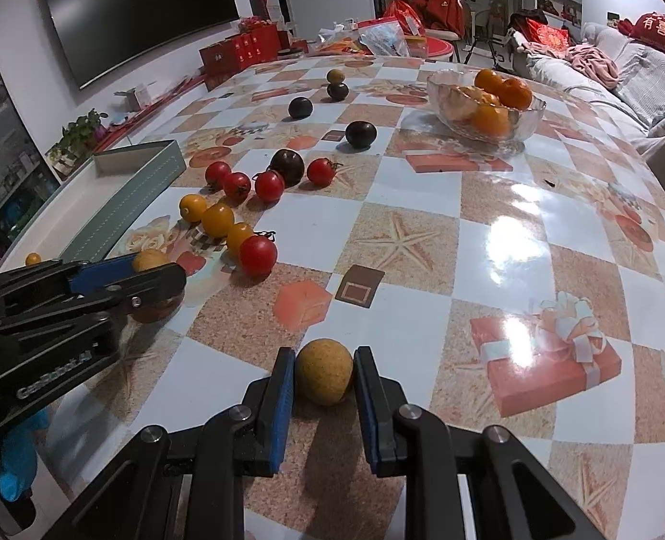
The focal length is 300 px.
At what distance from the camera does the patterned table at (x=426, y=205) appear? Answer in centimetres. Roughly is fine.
About 19 centimetres
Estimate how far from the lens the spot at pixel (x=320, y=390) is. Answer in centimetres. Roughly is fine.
About 10 centimetres
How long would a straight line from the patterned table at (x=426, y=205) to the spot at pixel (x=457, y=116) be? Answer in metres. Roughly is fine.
About 0.12 metres
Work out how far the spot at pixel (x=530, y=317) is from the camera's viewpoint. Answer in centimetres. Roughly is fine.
About 13 centimetres
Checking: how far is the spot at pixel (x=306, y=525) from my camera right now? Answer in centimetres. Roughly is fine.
About 8 centimetres
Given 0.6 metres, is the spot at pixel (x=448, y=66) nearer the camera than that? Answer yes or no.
Yes
